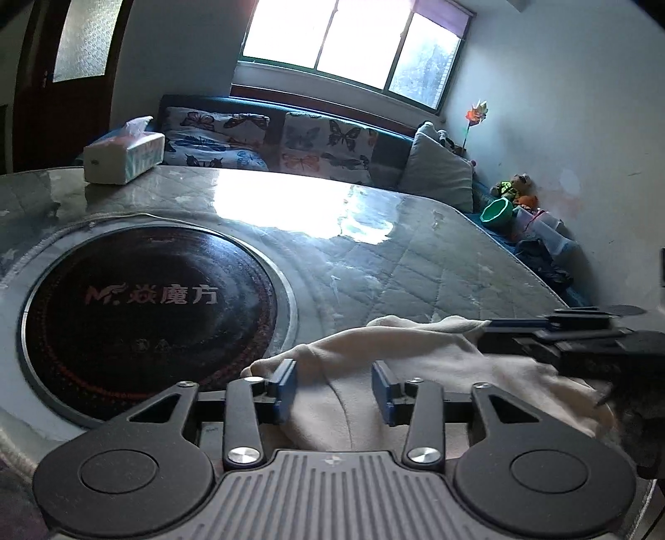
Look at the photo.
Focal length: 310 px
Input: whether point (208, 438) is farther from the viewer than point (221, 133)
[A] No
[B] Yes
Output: [A]
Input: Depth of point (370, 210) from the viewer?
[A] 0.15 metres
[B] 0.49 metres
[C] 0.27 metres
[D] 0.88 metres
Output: [B]
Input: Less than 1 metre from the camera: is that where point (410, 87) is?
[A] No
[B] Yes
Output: [A]
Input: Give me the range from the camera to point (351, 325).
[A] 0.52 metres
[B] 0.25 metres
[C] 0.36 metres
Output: [B]
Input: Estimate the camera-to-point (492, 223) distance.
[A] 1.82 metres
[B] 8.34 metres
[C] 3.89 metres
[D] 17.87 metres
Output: [A]
